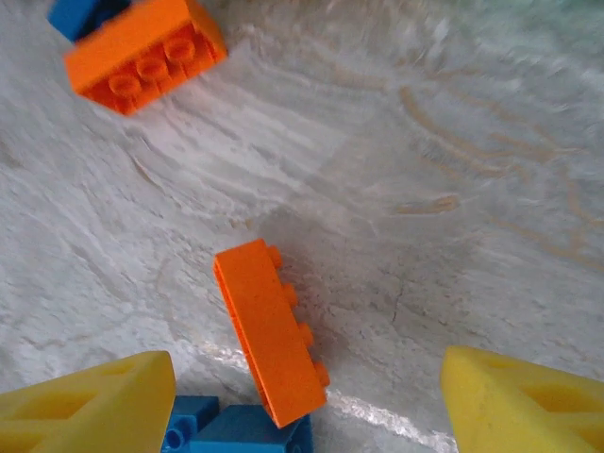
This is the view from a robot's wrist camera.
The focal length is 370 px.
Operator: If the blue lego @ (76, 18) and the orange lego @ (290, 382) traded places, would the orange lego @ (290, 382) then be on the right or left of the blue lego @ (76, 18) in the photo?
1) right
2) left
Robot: 2
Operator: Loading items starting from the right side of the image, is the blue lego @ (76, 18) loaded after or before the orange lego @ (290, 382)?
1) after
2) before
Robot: 1
